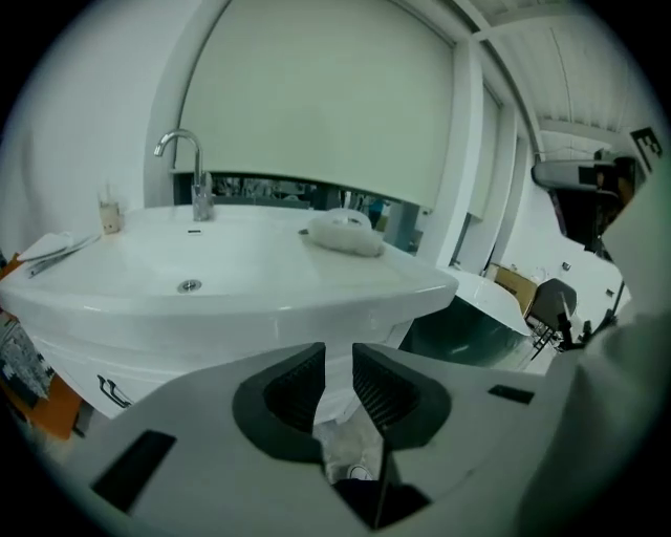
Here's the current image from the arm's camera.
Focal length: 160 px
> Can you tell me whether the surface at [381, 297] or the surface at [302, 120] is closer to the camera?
The surface at [381, 297].
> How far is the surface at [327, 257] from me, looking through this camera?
306 mm.
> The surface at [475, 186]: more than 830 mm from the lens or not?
Yes.
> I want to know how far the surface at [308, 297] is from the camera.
136 mm.
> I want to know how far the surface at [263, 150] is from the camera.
549 mm.
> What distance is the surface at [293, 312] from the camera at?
125 mm.
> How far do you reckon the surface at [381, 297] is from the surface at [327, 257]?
168 mm.
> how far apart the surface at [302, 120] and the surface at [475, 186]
1616 mm.
